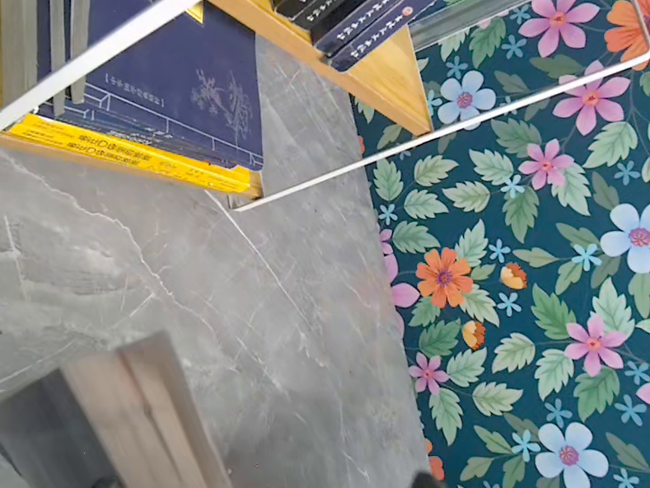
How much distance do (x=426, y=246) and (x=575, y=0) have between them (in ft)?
1.340

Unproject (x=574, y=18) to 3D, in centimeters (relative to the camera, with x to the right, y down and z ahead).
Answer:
(36.3, -31.4, 83.1)

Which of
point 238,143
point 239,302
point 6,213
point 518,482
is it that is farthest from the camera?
point 518,482

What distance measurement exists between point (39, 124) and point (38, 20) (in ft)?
0.174

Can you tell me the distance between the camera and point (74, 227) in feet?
1.218

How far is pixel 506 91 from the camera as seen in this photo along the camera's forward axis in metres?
0.873

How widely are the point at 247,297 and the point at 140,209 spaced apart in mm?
145

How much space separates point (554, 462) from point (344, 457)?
370 millimetres

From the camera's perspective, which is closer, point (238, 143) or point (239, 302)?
point (238, 143)

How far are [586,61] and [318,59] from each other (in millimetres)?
676

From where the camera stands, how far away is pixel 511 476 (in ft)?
2.847

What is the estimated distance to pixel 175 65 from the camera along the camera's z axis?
34.8 cm

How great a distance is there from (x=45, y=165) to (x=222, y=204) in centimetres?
19.4

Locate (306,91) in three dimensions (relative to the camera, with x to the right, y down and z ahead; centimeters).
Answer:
(-3.2, -20.4, 76.9)

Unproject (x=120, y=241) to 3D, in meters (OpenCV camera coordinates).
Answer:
(-0.156, -0.003, 0.405)

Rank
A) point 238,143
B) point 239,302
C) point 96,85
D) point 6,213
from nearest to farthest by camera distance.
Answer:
point 96,85 → point 6,213 → point 238,143 → point 239,302

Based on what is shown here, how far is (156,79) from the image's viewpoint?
0.329 metres

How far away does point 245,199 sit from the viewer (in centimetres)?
52.5

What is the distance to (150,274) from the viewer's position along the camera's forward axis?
0.427 metres

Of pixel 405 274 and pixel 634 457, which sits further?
pixel 405 274

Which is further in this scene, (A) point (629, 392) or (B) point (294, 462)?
(A) point (629, 392)

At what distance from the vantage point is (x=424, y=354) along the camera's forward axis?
92.7 centimetres

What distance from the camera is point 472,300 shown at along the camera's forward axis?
2.938ft
